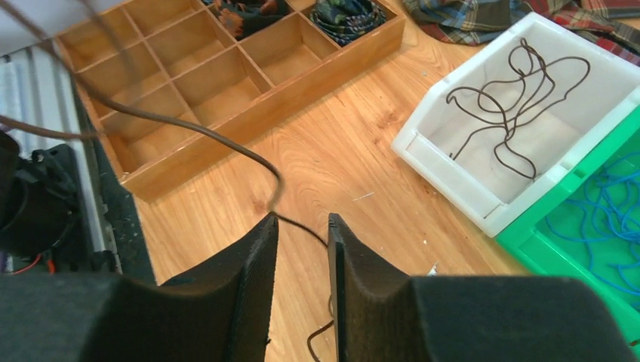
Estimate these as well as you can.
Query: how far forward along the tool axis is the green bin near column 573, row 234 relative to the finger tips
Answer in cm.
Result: About 6.7 cm along the axis.
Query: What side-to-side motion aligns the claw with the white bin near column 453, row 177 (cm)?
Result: Something like 12.3 cm right.
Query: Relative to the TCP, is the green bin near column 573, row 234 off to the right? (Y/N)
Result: Y
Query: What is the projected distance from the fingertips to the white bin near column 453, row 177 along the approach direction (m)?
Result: The white bin near column 453, row 177: 0.100 m.
